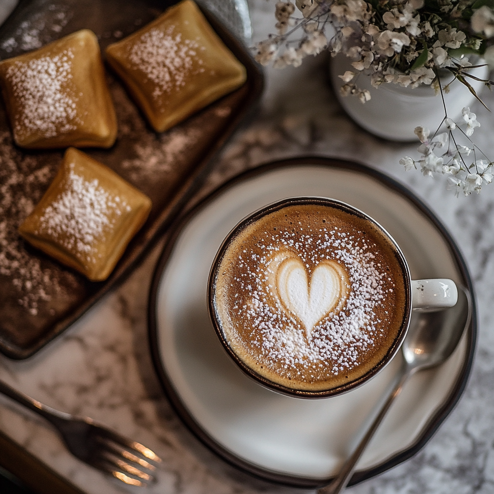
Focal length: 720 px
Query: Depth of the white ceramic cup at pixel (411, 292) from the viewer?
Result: approximately 32.2 centimetres
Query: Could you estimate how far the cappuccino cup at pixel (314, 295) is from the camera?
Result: approximately 32.5 centimetres
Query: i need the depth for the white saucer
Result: approximately 36.4 centimetres
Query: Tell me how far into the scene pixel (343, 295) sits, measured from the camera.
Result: approximately 32.4 centimetres
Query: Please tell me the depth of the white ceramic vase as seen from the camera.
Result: approximately 33.7 centimetres
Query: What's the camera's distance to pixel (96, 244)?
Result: approximately 36.4 centimetres
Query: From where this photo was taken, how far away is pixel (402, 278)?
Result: approximately 32.3 centimetres
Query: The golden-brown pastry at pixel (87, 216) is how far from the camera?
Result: approximately 36.6 centimetres
